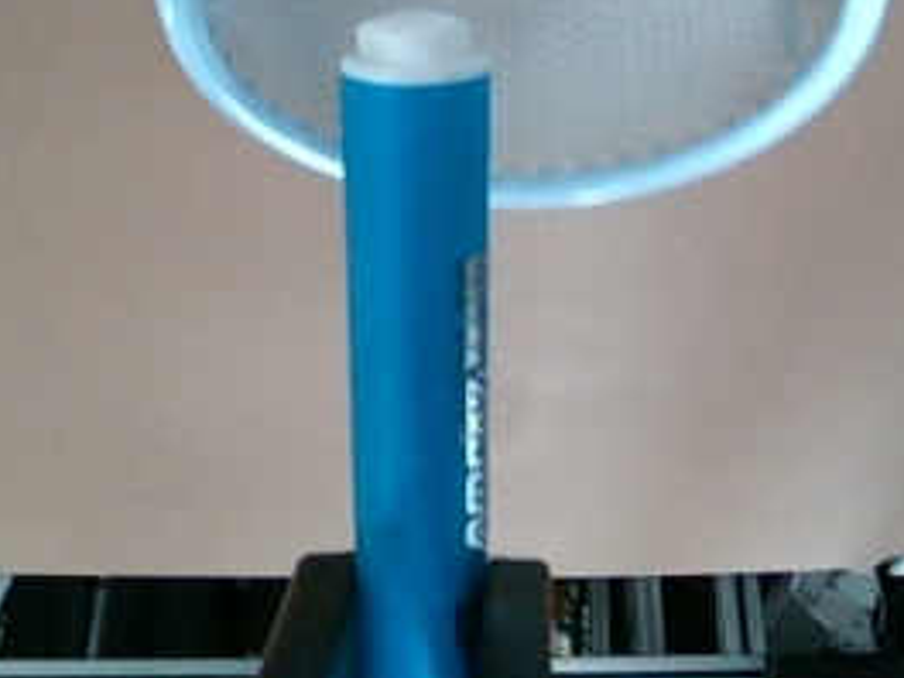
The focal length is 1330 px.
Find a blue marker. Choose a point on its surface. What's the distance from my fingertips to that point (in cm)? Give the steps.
Where the fingertips would meet: pixel (431, 642), depth ≈ 16.4 cm
Blue marker: pixel (416, 77), depth ≈ 12.4 cm
Ahead = object depth - fingertip depth = 12.4 - 16.4 = -4.0 cm
Right of the fingertips ≈ 0.1 cm
Down from the fingertips ≈ -6.7 cm
Total distance = √(ahead² + right² + down²) = √((-4.0)² + 0.1² + (-6.7)²) = 7.8 cm
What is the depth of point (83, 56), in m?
0.326
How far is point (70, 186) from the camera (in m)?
0.378
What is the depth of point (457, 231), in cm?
13.0
